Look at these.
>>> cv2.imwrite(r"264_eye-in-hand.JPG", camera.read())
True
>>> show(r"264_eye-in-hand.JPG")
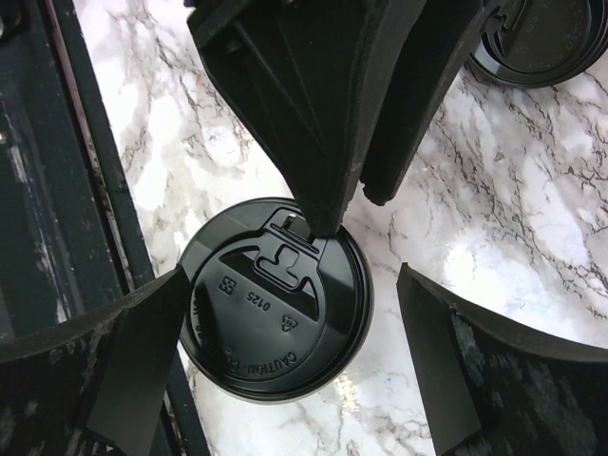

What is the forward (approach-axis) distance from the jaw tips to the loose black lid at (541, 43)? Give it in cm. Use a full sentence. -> The loose black lid at (541, 43) lies ahead of the gripper tips, along the gripper axis, by 15.8 centimeters.
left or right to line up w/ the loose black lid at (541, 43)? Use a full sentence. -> From the hand's current position, the loose black lid at (541, 43) is to the right.
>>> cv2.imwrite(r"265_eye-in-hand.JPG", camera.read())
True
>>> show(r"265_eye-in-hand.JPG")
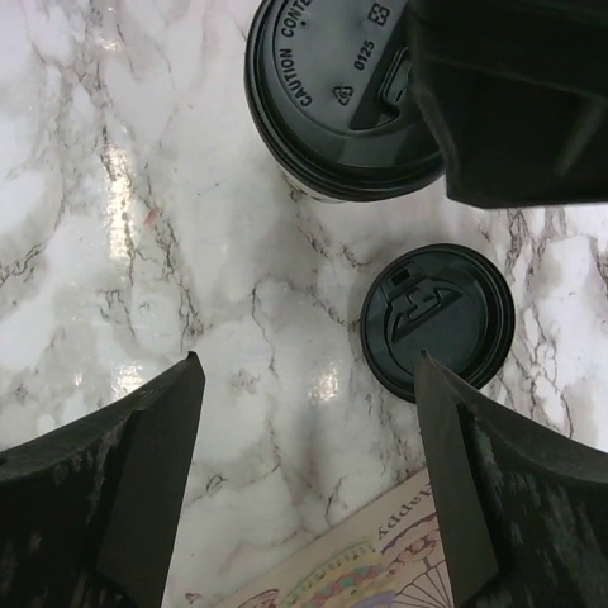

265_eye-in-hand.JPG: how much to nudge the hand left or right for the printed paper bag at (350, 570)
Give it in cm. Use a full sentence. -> With respect to the gripper tips, the lateral displacement of the printed paper bag at (350, 570) is 2.0 centimeters to the right.
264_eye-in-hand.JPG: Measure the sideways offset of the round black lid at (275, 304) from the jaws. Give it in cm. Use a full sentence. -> The horizontal offset in the image from the tool tip to the round black lid at (275, 304) is 0.7 centimeters to the left.
